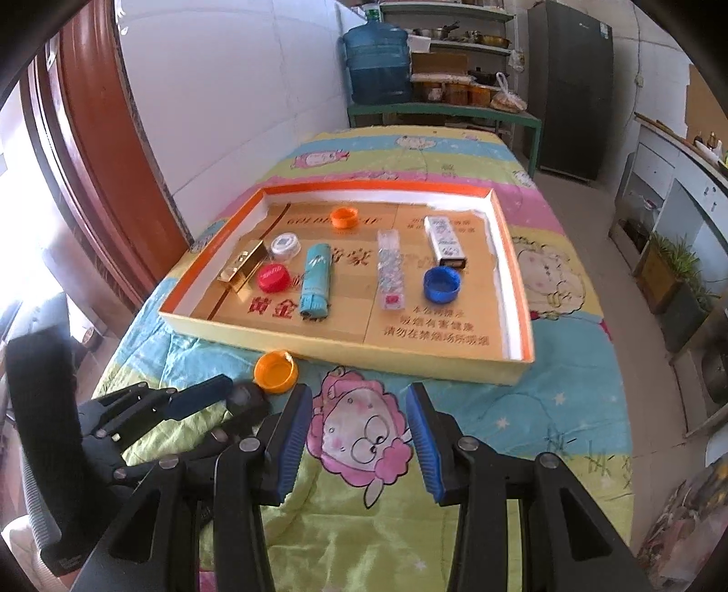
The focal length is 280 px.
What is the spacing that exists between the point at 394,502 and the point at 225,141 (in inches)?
20.66

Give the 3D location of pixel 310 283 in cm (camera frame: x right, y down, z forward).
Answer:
(-4.2, -2.9, 22.9)

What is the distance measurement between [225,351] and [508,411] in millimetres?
216

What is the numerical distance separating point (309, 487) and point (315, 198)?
1.060ft

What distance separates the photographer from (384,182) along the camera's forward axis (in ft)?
0.993

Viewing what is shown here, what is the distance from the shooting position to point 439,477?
68 mm

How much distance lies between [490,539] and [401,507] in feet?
0.349

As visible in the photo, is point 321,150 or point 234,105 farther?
point 321,150

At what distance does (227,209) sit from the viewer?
1.297 ft

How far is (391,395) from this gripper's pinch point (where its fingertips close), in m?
0.047

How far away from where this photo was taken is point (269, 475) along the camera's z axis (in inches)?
2.66

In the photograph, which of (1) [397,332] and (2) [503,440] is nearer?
(2) [503,440]

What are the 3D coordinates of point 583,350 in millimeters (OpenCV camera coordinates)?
(180, 26, 172)

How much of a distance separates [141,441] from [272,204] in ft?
1.084

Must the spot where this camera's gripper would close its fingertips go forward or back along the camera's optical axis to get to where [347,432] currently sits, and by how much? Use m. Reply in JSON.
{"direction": "forward", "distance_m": 0.034}

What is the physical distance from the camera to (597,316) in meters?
0.189

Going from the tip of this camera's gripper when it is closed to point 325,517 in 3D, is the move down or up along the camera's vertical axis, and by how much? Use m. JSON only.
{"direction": "down", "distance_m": 0.077}

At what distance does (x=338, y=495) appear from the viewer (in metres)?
0.138

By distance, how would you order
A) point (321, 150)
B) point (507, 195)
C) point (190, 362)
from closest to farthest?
point (190, 362)
point (507, 195)
point (321, 150)

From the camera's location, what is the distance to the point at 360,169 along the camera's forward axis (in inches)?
16.37

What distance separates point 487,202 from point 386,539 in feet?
1.084

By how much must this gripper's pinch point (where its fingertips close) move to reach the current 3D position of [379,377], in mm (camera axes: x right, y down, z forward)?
(11, 2, 52)

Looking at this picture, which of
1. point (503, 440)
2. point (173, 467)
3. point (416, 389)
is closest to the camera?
point (173, 467)

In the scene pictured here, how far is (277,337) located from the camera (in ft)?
0.582

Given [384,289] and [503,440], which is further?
[384,289]

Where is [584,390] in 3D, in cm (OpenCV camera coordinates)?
(16.5, 5.3, 15.3)

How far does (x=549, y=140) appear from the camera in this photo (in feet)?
4.491
